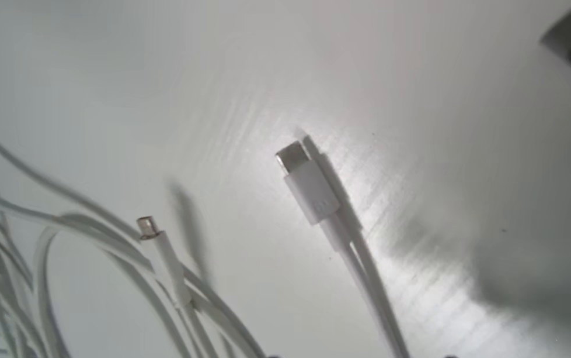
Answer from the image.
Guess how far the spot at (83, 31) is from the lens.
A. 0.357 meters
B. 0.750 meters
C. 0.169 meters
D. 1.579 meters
C

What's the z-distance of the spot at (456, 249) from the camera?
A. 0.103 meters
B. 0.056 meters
A

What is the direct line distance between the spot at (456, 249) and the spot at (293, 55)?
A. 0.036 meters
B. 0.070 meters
B

